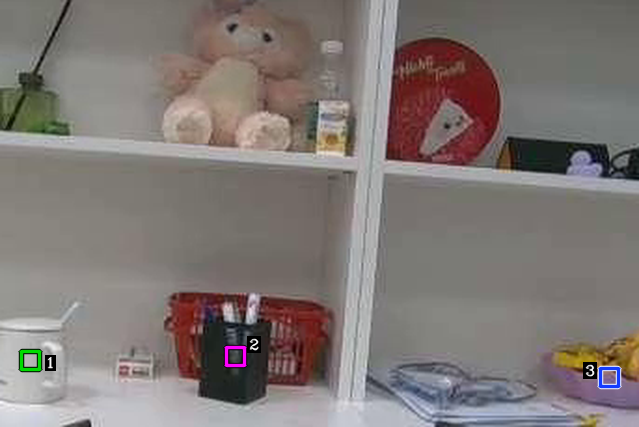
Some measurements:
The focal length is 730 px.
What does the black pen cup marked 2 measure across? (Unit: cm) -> 9.4 cm
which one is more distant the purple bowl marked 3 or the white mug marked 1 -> the purple bowl
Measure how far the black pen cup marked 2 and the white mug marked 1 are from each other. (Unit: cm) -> 26.7 cm
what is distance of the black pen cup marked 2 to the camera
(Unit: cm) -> 98.3 cm
